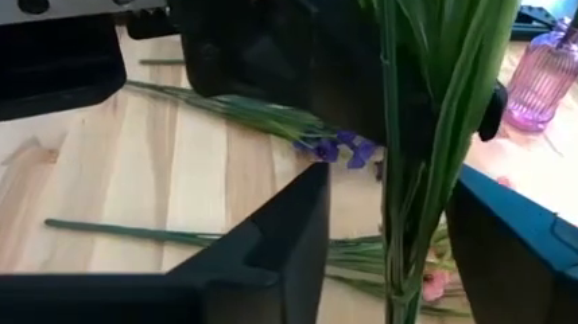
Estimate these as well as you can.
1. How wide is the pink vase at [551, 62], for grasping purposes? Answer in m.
~0.060 meters
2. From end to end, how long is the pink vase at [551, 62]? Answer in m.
~0.124 meters
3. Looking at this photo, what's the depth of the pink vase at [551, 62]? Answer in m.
~0.459 meters
